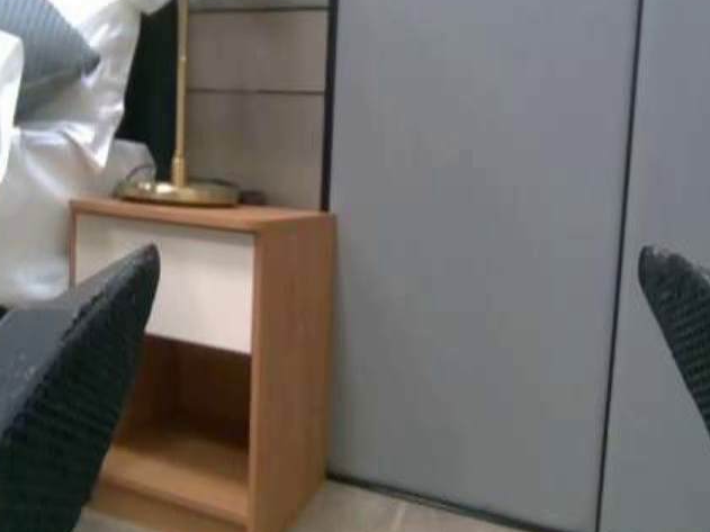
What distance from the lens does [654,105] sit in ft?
3.074

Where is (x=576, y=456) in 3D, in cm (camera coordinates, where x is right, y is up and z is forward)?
(42.6, -27.4, 106.1)

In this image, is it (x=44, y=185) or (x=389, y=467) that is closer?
(x=44, y=185)

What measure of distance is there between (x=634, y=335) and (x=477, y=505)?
0.404 m

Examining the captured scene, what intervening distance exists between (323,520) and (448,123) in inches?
25.01

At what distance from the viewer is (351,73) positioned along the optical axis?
3.693ft

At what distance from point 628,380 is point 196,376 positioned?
3.034 feet

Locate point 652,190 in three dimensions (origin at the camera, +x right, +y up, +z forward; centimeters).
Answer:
(51.9, 10.0, 95.5)

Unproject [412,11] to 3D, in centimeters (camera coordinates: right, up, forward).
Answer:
(11.1, 37.6, 106.6)

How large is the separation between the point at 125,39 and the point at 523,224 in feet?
2.826

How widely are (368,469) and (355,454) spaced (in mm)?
38

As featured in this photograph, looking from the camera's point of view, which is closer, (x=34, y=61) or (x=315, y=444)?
(x=34, y=61)

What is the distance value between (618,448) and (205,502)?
0.764m

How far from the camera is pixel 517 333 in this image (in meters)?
1.071

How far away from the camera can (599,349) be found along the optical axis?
1021mm

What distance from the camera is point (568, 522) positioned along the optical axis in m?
1.082

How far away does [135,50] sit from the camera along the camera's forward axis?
1192 mm

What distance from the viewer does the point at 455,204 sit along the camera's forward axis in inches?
42.63

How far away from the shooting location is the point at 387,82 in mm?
1102

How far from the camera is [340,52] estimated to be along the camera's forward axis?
1129mm
